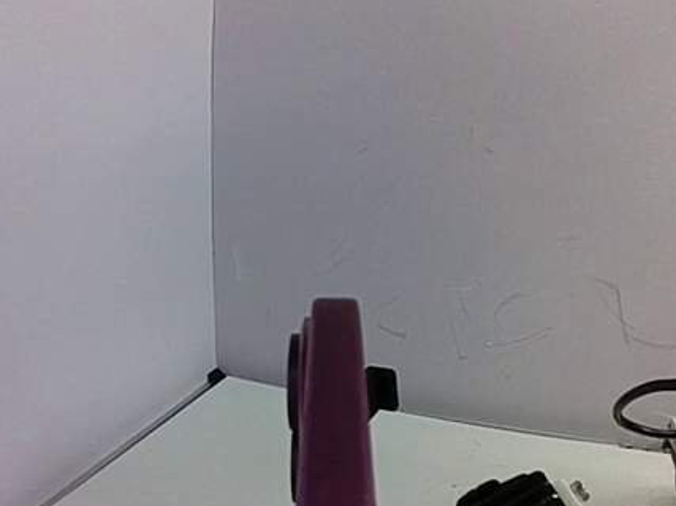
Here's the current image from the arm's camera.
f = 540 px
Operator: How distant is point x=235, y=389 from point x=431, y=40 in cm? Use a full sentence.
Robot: The straight-line distance between point x=431, y=40 and point x=235, y=389 is 60.0 cm.
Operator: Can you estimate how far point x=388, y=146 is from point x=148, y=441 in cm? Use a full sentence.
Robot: The Euclidean distance from point x=148, y=441 to point x=388, y=146 measures 52.2 cm.
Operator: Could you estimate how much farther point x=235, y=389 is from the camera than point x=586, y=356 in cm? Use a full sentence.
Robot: Relative to point x=586, y=356, point x=235, y=389 is further back by 12.5 cm.
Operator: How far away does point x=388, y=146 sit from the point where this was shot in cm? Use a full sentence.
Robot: Point x=388, y=146 has a depth from the camera of 74.3 cm.
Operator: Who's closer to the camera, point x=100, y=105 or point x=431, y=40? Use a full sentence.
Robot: Of point x=431, y=40 and point x=100, y=105, the one nearer the lens is point x=100, y=105.
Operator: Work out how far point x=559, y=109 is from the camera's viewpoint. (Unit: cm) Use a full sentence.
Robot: From the lens, point x=559, y=109 is about 65.6 cm away.
